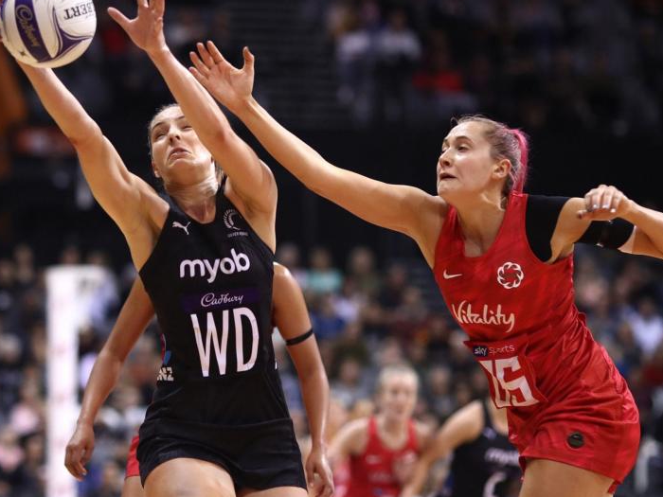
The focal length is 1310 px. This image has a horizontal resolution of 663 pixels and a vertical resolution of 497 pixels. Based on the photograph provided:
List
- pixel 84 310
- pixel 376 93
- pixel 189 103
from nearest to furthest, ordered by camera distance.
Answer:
pixel 189 103, pixel 84 310, pixel 376 93

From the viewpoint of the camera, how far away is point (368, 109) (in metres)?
18.9

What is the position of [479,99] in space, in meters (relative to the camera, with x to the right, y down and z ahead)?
(2.15, -2.15, 19.02)

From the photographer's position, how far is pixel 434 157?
17.7 meters

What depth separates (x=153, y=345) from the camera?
1409cm

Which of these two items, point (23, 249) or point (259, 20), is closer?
point (23, 249)

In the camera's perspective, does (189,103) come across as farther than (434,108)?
No

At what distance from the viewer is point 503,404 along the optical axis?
5352 millimetres

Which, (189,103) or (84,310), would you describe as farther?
(84,310)

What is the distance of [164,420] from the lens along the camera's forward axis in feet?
16.9

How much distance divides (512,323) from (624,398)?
58 cm

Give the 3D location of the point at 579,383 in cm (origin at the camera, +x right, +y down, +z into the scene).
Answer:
(99, 54, 525)

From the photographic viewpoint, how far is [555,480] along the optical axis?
5073 millimetres

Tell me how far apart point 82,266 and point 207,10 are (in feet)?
19.3

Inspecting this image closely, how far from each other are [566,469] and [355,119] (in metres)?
14.1

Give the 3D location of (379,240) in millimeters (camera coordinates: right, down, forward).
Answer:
(657, -104, 18032)

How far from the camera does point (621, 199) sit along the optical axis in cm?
464

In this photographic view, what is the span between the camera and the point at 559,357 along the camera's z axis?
17.2 ft

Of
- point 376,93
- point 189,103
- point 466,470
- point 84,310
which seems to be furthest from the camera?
point 376,93

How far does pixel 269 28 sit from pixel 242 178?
1525cm

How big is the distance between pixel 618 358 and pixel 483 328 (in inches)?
407

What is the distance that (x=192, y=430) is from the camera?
5.05 metres

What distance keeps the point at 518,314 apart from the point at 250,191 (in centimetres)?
117
